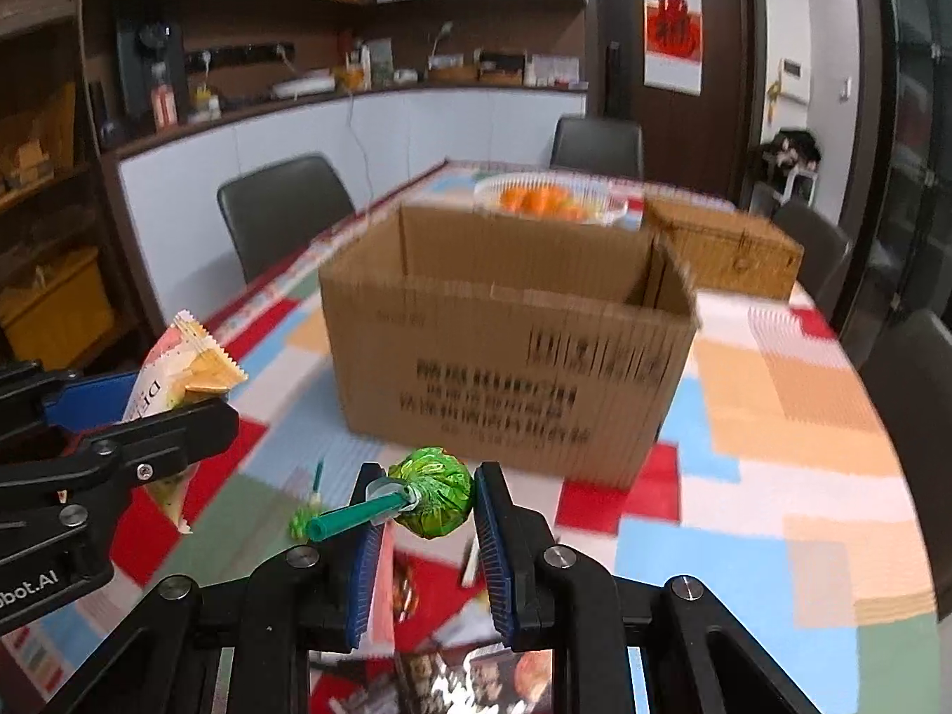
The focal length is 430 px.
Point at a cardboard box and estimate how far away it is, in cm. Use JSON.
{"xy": [534, 346], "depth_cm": 24.1}
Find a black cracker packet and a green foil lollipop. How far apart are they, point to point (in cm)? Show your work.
Black cracker packet: pixel (464, 691), depth ≈ 17.1 cm
Green foil lollipop: pixel (436, 475), depth ≈ 11.1 cm
Difference in the image plane ≈ 13.8 cm
Depth difference = 17.1 - 11.1 = 6.0 cm
Distance = √(difference in the image plane² + depth difference²) = √(13.8² + 6.0²) = 15.0 cm
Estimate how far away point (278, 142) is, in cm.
121.2
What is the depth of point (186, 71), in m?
1.13
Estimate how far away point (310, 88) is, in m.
1.29
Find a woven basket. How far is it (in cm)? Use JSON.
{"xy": [732, 250], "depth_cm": 49.7}
